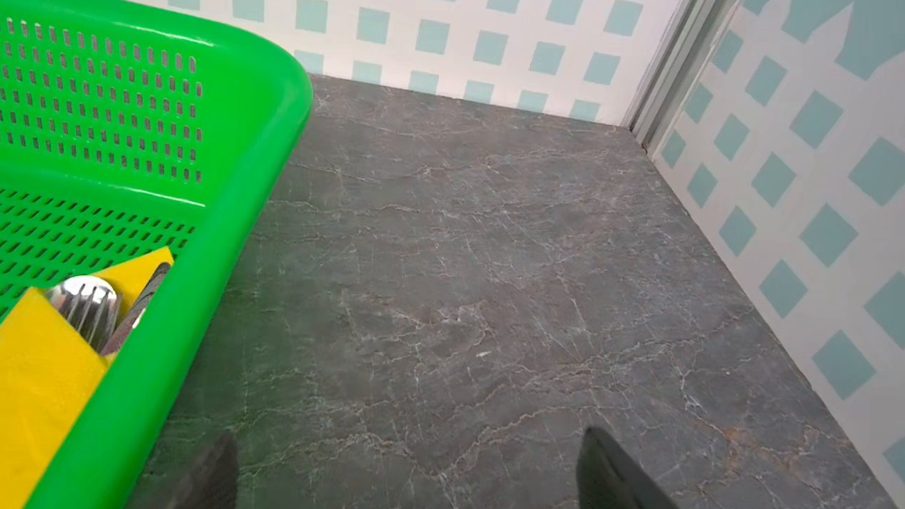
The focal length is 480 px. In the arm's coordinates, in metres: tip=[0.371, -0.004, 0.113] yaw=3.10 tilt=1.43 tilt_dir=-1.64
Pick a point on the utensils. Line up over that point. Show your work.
Utensils: at (88, 309)
Spot straight below the gripper: below the picture
Offset right in the picture: about -0.120 m
Offset up in the picture: about 0.093 m
Picture right, in the arm's axes = (cos(yaw), sin(yaw)) = (cos(3.10), sin(3.10)) = (-0.999, 0.042)
Picture up, in the arm's axes = (-sin(yaw), cos(yaw)) = (-0.042, -0.999)
Move = offset right * picture right + offset up * picture up = -0.120 * (-0.999, 0.042) + 0.093 * (-0.042, -0.999) = (0.116, -0.098) m
Goal = tip + move = (0.371, -0.004) + (0.116, -0.098) = (0.487, -0.102) m
Distance to move = sqrt(0.116^2 + (-0.098)^2) = 0.152 m
Lined up before the move (within 0.02 m)? 0.152 >= 0.02, so no
